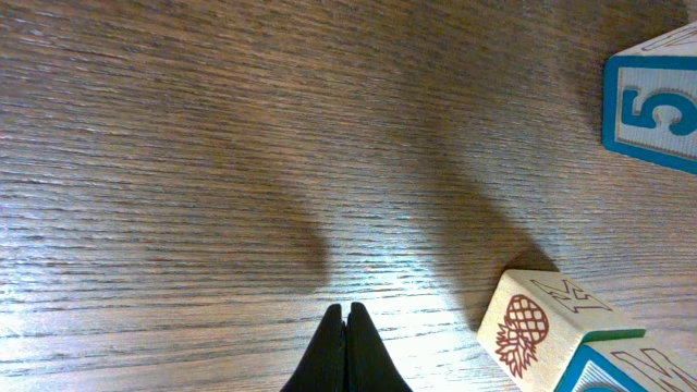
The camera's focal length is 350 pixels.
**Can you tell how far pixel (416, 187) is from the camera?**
The distance from the camera to pixel (416, 187) is 100 mm.

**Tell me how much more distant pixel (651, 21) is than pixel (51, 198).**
The difference in camera distance, pixel (651, 21) minus pixel (51, 198), is 24 mm.

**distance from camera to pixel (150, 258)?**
From the viewpoint of this photo, pixel (150, 258) is 87 mm away.

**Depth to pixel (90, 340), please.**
Pixel (90, 340) is at a depth of 91 mm.

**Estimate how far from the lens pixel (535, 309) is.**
The camera depth at pixel (535, 309) is 106 mm.

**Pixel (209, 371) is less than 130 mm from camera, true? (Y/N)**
Y

